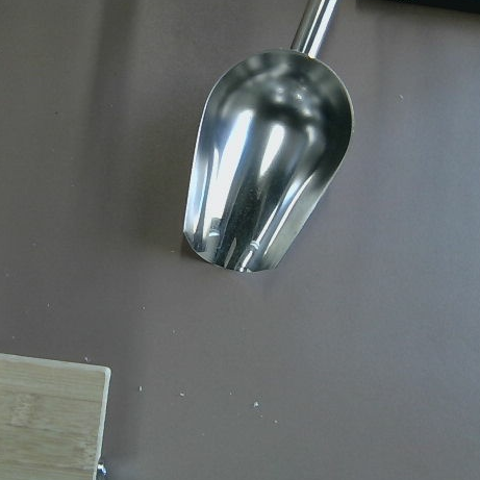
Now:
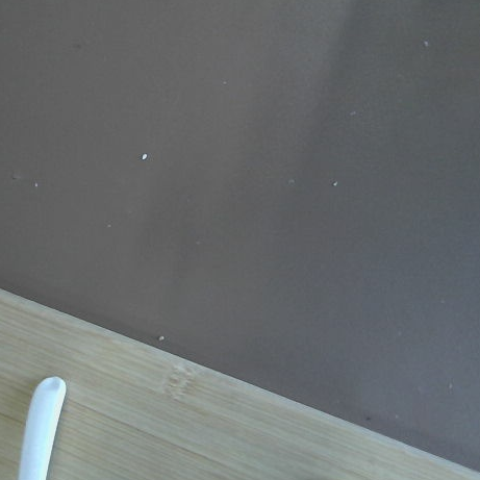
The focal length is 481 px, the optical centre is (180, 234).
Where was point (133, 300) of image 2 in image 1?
out of view
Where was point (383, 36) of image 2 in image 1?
out of view
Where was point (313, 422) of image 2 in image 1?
out of view
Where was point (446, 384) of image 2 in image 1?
[44, 304]
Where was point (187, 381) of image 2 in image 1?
out of view
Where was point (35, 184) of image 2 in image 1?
out of view
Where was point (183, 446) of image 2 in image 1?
out of view
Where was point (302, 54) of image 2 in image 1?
out of view
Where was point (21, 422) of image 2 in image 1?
out of view
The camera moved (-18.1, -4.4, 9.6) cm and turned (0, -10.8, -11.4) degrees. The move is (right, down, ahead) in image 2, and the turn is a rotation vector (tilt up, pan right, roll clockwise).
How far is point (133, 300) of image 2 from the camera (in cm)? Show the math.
In image 1: out of view, so can't triangulate
Depth ≈ 29.0 cm
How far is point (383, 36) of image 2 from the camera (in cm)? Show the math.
In image 1: out of view, so can't triangulate
Depth ≈ 28.1 cm
